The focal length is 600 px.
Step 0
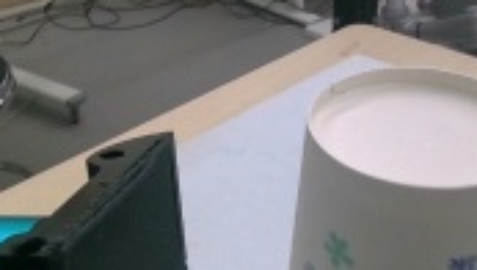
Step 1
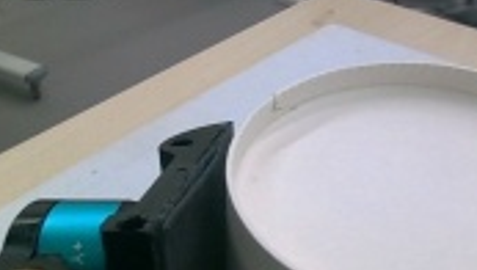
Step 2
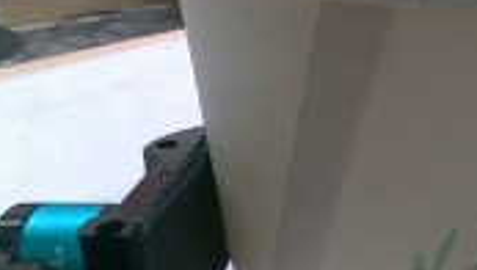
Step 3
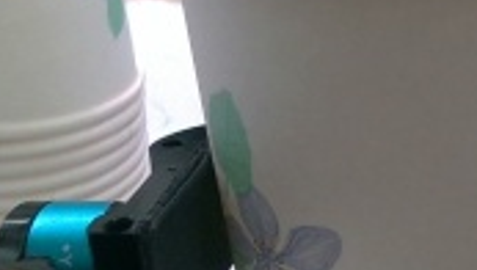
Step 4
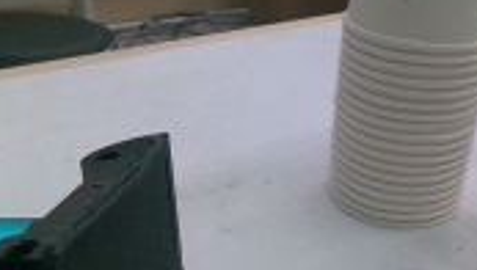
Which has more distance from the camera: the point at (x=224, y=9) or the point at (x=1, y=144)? the point at (x=224, y=9)
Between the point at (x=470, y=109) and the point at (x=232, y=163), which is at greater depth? the point at (x=232, y=163)
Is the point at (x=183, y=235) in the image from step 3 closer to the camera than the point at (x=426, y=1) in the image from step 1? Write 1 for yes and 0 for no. 1
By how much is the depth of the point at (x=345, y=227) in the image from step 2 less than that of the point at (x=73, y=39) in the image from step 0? 2224 millimetres
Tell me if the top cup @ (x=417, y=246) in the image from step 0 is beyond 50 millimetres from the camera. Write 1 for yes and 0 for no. 1
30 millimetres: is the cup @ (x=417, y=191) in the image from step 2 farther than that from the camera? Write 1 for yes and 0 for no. 1
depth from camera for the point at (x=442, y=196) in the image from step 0 112 millimetres
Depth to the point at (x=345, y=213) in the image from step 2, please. 66 millimetres
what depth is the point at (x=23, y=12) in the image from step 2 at 2710 millimetres
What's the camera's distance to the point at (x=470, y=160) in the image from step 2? 58 millimetres
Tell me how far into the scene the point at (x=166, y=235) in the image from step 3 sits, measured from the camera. 79 millimetres
